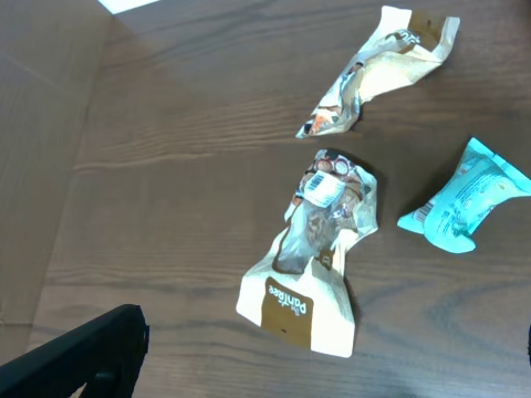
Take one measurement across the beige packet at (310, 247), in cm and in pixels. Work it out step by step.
Real size ~ 22.3 cm
Endpoints: (291, 342), (330, 150)
Size in the image = sqrt((330 - 291)**2 + (342 - 150)**2) = 196 px
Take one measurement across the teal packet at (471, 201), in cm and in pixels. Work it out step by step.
Real size ~ 11.4 cm
Endpoints: (433, 244), (507, 162)
Size in the image = sqrt((507 - 433)**2 + (244 - 162)**2) = 110 px
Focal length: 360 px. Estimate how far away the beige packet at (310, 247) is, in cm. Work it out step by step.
Distance = focal length * real size / size in the image = 360 * 22.3 / 196 = 41.0 cm
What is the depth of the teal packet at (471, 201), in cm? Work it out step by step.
Distance = focal length * real size / size in the image = 360 * 11.4 / 110 = 37.3 cm
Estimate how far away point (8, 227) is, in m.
0.523
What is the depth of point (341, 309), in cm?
36.5
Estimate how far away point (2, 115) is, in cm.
52.9
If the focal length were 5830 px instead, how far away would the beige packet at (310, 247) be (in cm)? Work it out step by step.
Distance = focal length * real size / size in the image = 5830 * 22.3 / 196 = 663.3 cm
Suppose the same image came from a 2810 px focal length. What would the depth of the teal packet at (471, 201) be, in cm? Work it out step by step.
Distance = focal length * real size / size in the image = 2810 * 11.4 / 110 = 291.2 cm
